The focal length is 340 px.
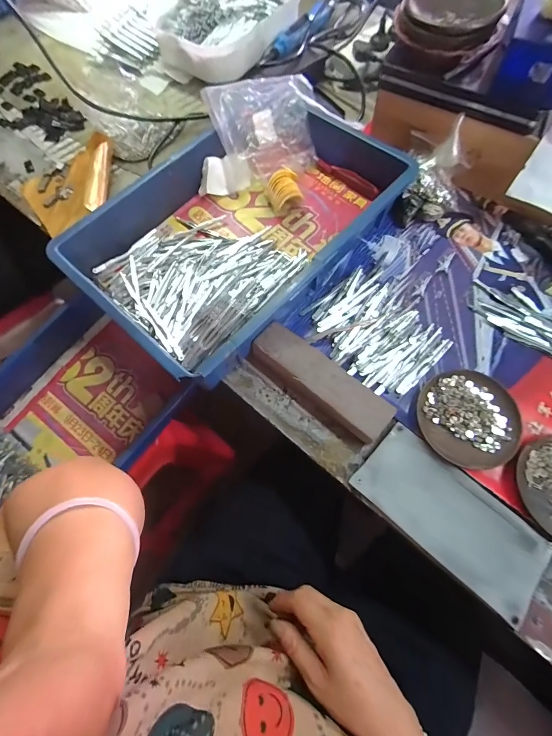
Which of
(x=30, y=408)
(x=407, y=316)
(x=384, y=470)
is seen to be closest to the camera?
(x=384, y=470)

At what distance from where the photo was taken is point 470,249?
505 mm

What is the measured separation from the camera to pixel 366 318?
44.4 centimetres

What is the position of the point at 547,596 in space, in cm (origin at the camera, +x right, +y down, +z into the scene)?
(27.5, 23.2, 34.2)

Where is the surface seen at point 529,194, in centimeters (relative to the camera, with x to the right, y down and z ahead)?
(33.6, -22.9, 44.5)

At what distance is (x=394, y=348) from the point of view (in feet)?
1.423

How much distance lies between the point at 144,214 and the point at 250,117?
8.41 inches

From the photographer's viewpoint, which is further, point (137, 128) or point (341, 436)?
point (137, 128)

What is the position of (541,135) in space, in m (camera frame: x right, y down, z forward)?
(0.347, -0.304, 0.440)

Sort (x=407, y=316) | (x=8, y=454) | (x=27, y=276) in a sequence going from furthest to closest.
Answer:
1. (x=27, y=276)
2. (x=8, y=454)
3. (x=407, y=316)

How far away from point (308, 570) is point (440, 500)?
0.256m

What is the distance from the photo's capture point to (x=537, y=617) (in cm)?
33.2

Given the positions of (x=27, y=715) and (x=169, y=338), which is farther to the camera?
(x=169, y=338)

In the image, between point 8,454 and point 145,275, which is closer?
point 145,275

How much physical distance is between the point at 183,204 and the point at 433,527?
0.570 metres

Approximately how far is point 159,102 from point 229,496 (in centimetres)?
76.7

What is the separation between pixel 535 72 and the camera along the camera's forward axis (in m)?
0.386

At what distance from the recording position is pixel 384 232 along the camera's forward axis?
52.1 centimetres

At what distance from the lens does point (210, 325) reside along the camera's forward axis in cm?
42.0

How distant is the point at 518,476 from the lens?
376 millimetres

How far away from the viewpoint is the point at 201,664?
0.849 ft

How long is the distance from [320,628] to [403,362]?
0.300 meters

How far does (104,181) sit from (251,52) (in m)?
0.379
